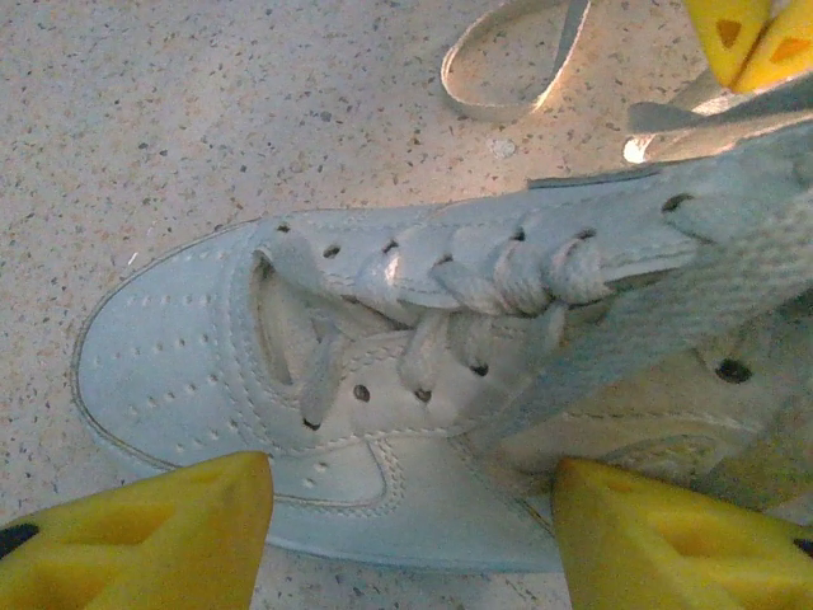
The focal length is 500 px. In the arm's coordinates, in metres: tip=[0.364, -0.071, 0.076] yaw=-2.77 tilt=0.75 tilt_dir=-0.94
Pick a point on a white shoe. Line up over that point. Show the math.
White shoe: at (353, 343)
Spot straight below the gripper: (420, 482)
Error right in the image: about -0.010 m
Error up in the image: about 0.026 m
Image right, in the arm's axes = (cos(yaw), sin(yaw)) = (cos(-2.77), sin(-2.77)) = (-0.932, -0.363)
Image up, in the arm's axes = (-sin(yaw), cos(yaw)) = (0.363, -0.932)
Move = error right * image right + error up * image up = -0.010 * (-0.932, -0.363) + 0.026 * (0.363, -0.932) = (0.019, -0.021) m
New position = tip + move = (0.364, -0.071) + (0.019, -0.021) = (0.383, -0.092) m
Distance to move = sqrt(0.019^2 + (-0.021)^2) = 0.028 m
Lined up already (within 0.02 m)? 0.028 >= 0.02, so no
